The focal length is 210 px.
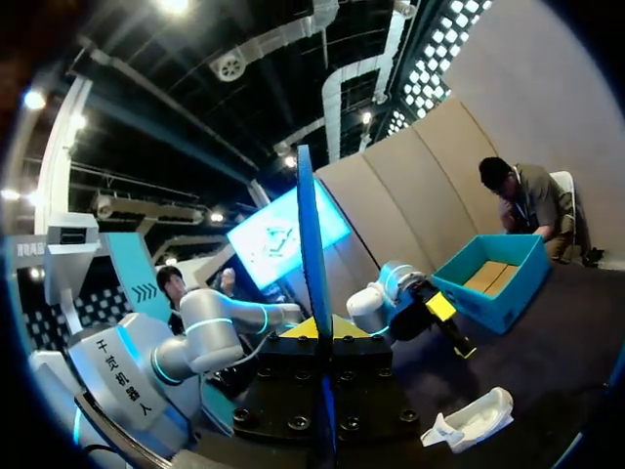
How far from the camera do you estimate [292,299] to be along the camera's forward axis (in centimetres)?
227.2

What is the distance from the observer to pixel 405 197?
222.0cm

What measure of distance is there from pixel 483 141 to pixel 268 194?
4.996 metres

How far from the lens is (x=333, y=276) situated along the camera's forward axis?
2052 millimetres

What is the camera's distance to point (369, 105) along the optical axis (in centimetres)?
492.5

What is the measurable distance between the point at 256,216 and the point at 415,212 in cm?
173.8

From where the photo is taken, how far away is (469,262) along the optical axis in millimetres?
724

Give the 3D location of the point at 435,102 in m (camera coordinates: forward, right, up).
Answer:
(3.593, 2.598, 3.308)

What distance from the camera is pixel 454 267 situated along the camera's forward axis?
0.725 metres

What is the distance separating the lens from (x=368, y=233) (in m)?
2.045

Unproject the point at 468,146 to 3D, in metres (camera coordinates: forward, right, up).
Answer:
(1.938, 1.785, 1.187)

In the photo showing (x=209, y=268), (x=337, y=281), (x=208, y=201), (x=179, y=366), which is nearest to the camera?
(x=179, y=366)

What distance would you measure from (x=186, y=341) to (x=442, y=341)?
735mm

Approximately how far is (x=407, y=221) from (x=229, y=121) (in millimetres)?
4064

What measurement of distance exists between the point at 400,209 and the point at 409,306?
6.831 ft

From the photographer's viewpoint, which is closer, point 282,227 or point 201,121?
point 282,227

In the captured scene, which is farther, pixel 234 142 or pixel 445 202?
pixel 234 142

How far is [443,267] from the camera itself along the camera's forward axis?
2.383ft

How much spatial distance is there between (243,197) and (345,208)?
4.247m

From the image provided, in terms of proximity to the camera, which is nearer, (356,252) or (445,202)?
(356,252)

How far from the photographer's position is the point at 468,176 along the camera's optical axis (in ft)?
6.709

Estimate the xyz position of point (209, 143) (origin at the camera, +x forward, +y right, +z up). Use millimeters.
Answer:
(3696, -2621, 2177)

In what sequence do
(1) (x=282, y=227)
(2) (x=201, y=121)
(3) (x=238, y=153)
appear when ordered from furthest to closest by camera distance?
(3) (x=238, y=153) > (2) (x=201, y=121) > (1) (x=282, y=227)
